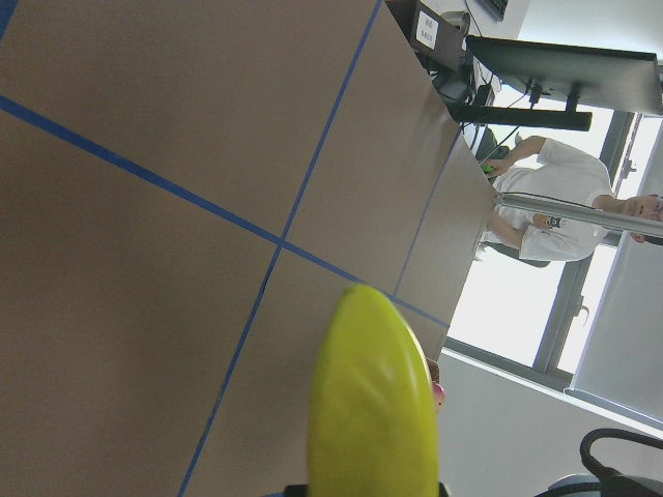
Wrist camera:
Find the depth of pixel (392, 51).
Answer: It's about 77.8 centimetres away.
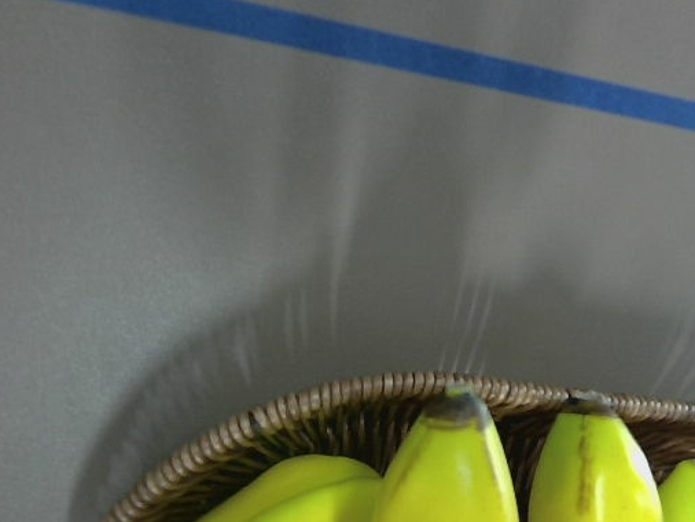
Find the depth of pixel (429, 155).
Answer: It's about 21.8 centimetres away.
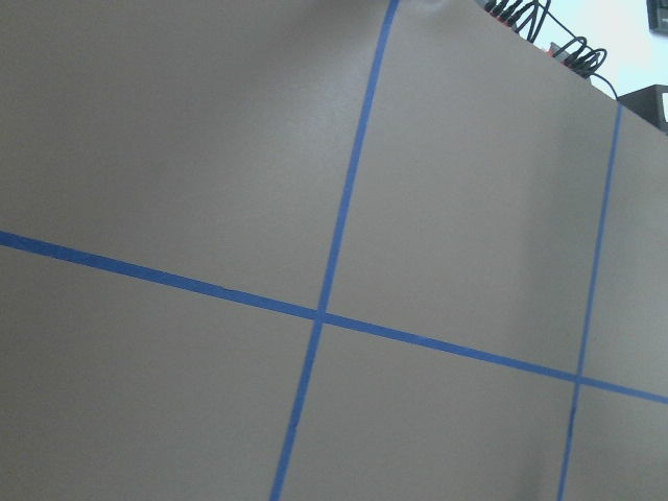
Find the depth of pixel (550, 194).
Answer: It's about 60.1 centimetres away.
